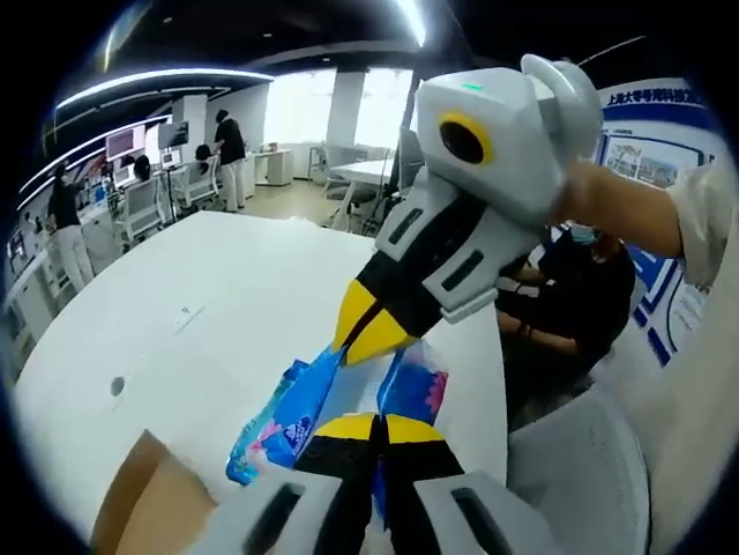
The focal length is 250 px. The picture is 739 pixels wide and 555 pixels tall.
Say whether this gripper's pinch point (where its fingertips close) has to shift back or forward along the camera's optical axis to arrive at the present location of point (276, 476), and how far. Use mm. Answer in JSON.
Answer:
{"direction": "back", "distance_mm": 74}

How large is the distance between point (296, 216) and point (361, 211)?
0.821 metres

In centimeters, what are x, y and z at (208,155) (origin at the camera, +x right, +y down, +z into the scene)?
(-185.5, -155.6, 176.7)

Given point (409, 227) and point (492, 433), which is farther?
point (492, 433)

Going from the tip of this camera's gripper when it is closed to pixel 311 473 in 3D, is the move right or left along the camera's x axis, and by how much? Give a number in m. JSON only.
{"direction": "left", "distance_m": 0.019}

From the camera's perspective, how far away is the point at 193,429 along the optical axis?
211 mm

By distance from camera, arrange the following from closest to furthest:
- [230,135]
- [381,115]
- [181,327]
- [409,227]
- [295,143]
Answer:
[409,227] → [181,327] → [230,135] → [381,115] → [295,143]

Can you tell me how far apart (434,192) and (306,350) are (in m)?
0.304

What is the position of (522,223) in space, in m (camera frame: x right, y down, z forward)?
(0.067, -0.037, 0.098)

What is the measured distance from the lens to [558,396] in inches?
28.31

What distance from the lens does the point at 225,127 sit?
6.251 ft

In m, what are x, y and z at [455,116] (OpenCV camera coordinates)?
(0.030, -0.075, 0.075)

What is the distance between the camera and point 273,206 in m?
2.934

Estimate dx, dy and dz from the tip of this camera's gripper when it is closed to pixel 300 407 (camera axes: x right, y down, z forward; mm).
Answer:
(-43, 10, -1)

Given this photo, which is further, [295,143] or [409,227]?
[295,143]

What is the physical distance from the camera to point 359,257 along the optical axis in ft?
1.996

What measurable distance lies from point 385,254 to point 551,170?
0.322 feet

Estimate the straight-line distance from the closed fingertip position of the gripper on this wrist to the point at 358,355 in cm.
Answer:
2.5

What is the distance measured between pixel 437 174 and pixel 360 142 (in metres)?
4.250

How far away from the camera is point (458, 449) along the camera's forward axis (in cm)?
25.9

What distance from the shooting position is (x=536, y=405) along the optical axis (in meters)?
0.701

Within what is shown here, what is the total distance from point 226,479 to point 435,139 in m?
0.353

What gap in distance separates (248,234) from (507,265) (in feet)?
2.404

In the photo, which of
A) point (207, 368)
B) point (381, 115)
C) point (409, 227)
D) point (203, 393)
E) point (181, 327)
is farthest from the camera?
point (381, 115)

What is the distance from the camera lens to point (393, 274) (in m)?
0.132

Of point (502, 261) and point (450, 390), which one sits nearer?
point (502, 261)

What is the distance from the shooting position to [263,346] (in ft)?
1.135
